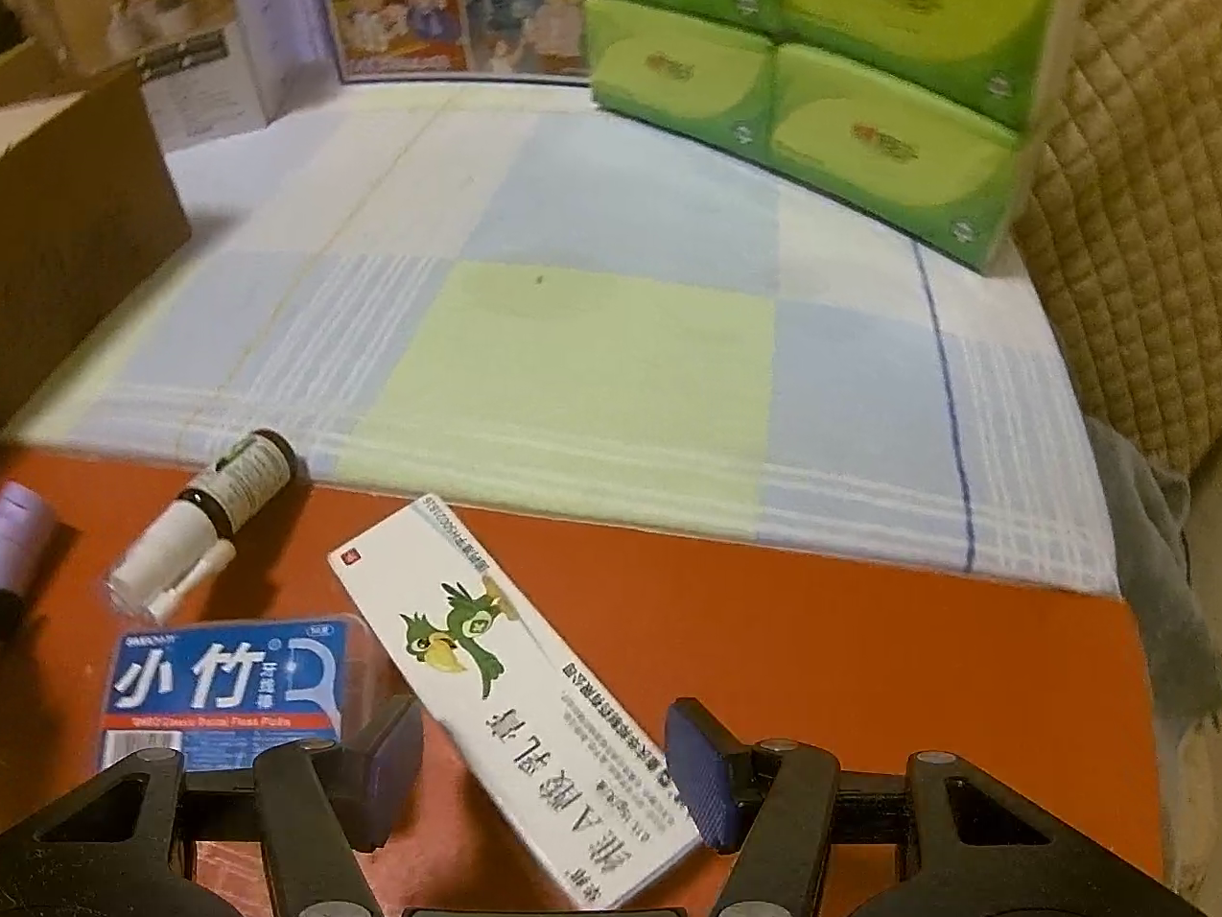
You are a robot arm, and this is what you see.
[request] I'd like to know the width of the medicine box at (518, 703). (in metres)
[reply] 0.038 metres.
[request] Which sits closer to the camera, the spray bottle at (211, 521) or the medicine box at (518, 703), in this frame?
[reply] The medicine box.
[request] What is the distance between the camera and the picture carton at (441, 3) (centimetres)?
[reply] 39.6 centimetres.
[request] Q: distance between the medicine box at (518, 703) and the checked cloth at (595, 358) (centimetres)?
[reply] 15.2 centimetres.
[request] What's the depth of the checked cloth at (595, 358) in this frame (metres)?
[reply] 0.275 metres.
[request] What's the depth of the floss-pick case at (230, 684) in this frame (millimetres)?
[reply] 176 millimetres.
